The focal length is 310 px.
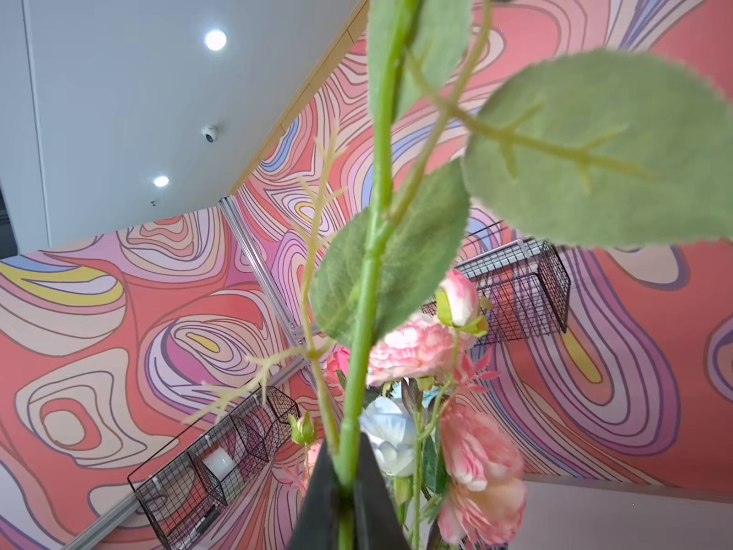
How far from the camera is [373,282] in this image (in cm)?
8.3

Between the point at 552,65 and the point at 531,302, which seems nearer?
the point at 552,65

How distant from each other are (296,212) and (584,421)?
2.650 ft

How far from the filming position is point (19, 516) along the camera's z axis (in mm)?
523

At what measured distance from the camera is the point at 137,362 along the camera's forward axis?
723mm

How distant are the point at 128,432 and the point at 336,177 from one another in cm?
75.4

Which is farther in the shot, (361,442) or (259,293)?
(259,293)

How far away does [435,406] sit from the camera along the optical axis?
20.8 centimetres

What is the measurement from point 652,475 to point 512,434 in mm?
223

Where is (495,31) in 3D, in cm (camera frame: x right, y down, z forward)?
(20.5, -36.8, 51.4)

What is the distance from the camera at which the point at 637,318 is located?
539mm

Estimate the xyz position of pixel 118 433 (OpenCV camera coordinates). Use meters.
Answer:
(-0.569, 0.342, 0.658)

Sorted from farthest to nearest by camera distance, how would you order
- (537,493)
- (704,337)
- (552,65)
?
(537,493) > (704,337) > (552,65)

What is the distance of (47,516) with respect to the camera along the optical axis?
548mm

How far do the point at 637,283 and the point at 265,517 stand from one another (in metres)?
0.982

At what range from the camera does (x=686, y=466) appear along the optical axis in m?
0.564

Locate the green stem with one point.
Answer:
[371, 285]

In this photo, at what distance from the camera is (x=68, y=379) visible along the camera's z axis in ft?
2.043
